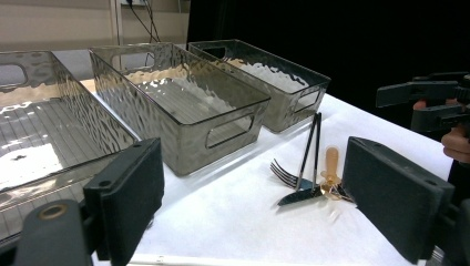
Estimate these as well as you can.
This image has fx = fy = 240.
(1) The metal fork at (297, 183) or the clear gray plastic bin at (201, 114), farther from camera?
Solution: Probably the clear gray plastic bin.
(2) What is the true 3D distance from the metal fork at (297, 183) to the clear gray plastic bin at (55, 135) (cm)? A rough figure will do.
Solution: About 32 centimetres apart.
